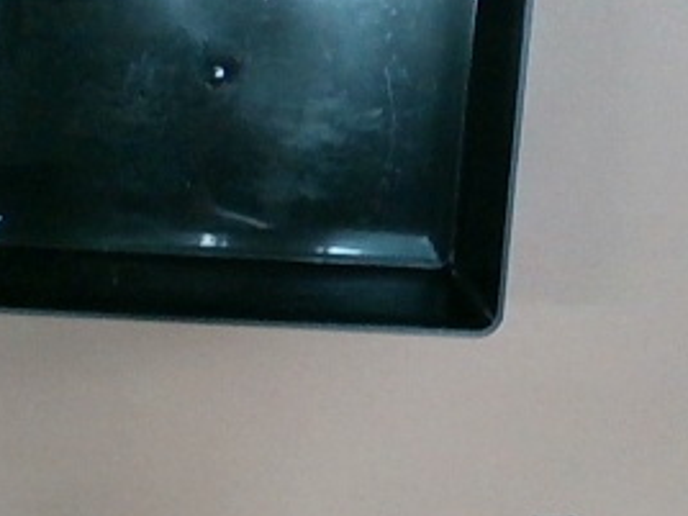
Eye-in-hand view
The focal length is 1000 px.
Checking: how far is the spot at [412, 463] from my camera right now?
The spot at [412, 463] sits about 653 mm away.
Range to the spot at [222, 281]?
Roughly 570 mm from the viewpoint.
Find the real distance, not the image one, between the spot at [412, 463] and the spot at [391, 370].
About 64 mm apart.
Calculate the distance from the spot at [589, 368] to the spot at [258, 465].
They're about 220 mm apart.
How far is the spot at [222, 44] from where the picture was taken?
Looks like 578 mm.
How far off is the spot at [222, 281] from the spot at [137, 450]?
About 145 mm apart.
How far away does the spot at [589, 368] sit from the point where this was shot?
Roughly 642 mm.
